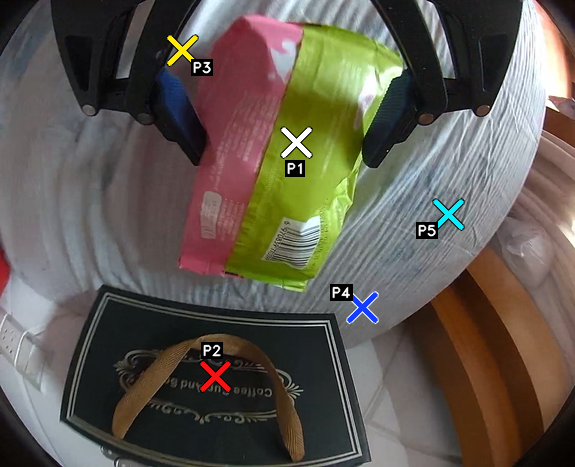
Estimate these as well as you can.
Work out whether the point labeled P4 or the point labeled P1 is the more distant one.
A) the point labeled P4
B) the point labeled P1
A)
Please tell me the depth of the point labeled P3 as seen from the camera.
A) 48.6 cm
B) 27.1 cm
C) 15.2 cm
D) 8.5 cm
D)
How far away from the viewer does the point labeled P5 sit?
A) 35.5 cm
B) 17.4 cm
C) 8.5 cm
B)
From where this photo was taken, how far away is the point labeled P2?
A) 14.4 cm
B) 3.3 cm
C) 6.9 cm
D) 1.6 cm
A)
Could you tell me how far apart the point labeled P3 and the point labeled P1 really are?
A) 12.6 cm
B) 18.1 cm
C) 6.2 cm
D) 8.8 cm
D)
